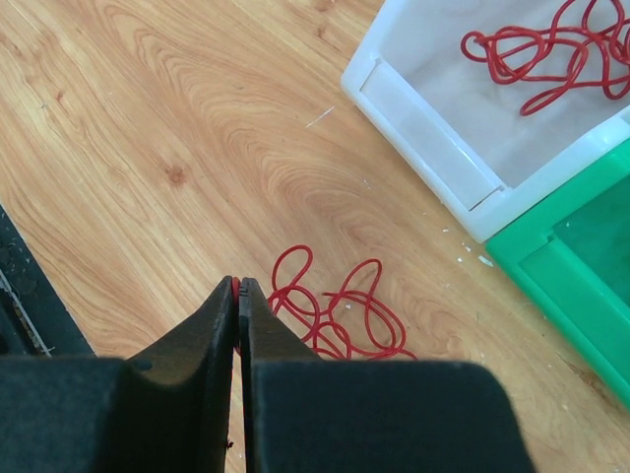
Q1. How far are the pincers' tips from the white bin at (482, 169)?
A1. roughly 0.134 m

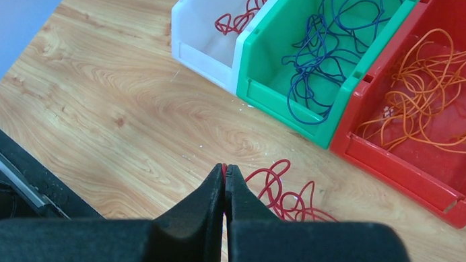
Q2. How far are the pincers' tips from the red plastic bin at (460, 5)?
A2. roughly 0.267 m

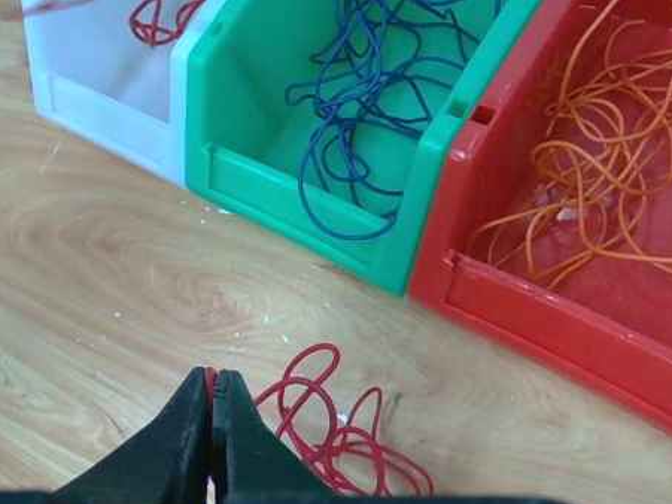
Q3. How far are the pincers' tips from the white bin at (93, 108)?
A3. roughly 0.238 m

